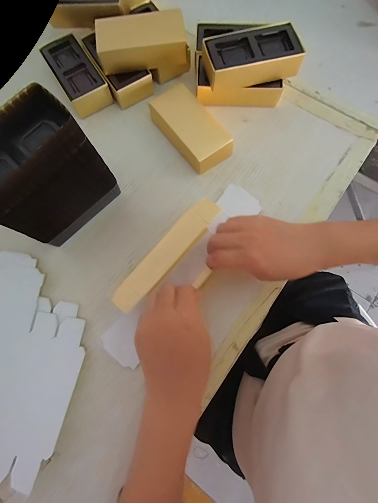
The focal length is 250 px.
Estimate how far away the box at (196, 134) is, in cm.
32.6
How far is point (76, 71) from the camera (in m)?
0.341
